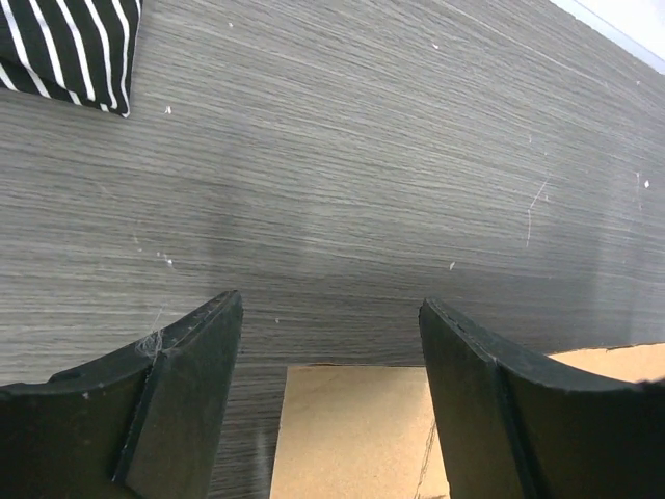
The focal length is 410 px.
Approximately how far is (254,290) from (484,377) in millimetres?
154

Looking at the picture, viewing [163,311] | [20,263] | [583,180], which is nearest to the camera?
[20,263]

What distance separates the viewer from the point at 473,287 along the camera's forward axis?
29.6cm

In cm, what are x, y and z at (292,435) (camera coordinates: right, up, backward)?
(-1.7, -7.5, -16.6)

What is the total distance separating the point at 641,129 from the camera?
381 millimetres

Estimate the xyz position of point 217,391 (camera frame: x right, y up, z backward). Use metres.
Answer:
(-0.034, -0.041, -0.120)

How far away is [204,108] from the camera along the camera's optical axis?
0.652 feet

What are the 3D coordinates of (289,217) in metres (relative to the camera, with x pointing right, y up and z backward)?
(-0.024, 0.019, -0.225)

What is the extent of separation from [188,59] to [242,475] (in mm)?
221

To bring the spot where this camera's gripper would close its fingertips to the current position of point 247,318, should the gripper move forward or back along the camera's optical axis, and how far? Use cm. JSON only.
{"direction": "forward", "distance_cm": 7.0}

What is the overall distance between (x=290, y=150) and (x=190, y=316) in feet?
0.43

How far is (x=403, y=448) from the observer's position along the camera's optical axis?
176 mm

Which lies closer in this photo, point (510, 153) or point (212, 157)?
point (212, 157)

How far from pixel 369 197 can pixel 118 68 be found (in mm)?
144

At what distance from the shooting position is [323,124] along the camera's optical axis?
0.752 ft

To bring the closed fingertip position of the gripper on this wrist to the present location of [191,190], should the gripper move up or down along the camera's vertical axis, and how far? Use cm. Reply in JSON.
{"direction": "up", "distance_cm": 4.7}

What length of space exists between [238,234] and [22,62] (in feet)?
0.36

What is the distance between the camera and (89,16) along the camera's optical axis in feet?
0.51

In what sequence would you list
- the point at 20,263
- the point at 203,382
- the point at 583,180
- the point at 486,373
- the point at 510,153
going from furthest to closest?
1. the point at 583,180
2. the point at 510,153
3. the point at 20,263
4. the point at 203,382
5. the point at 486,373

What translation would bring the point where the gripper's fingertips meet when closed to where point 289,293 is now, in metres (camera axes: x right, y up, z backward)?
(-0.022, -0.007, -0.080)

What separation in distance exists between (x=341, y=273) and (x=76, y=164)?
0.475 feet

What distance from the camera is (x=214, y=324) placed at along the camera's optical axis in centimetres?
11.7

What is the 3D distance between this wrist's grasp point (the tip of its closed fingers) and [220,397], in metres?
0.05

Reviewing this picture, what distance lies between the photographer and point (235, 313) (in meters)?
0.14

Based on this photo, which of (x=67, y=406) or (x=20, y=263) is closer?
(x=67, y=406)

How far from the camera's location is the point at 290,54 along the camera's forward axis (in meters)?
0.22

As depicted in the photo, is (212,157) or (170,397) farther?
(212,157)
